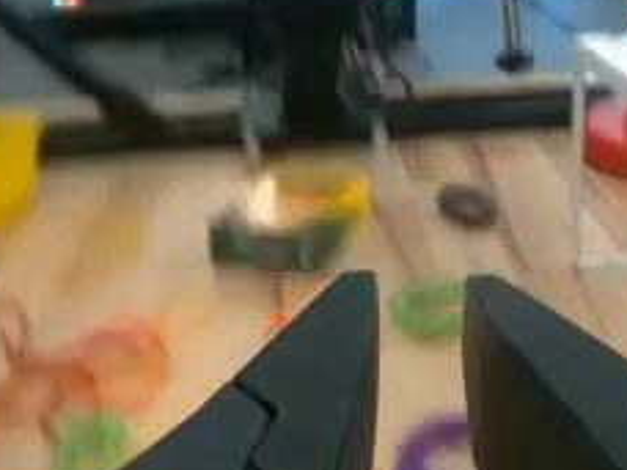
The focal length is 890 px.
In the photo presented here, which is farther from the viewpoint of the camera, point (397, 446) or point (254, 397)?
point (397, 446)

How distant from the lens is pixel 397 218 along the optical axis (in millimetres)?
613

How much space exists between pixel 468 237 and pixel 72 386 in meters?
0.26

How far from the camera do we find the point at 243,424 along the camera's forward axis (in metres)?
0.07

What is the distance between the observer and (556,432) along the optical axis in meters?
0.07

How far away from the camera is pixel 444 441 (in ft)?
1.28

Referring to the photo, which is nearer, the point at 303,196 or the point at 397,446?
the point at 397,446

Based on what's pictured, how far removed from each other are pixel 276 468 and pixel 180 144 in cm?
72.3

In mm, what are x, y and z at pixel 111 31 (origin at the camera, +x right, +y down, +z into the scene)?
(-260, -264, 1145)

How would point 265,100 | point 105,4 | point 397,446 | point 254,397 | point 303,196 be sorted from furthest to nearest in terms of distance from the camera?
point 105,4
point 265,100
point 303,196
point 397,446
point 254,397

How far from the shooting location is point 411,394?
1.391ft

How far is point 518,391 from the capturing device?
0.08 metres

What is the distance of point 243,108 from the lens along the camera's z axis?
31.22 inches

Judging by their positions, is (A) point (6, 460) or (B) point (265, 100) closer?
(A) point (6, 460)

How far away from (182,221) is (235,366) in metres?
0.20

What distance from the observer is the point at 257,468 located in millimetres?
63

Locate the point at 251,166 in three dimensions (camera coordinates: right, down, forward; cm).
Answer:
(-5.0, -5.7, 72.7)

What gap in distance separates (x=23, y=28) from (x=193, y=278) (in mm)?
316

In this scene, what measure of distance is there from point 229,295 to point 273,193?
0.303ft

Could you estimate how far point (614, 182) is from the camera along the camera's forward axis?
2.119 ft

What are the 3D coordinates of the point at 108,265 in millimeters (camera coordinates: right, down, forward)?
(-129, 18, 576)

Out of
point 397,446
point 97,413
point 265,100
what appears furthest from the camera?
point 265,100

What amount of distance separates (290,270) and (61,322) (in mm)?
135
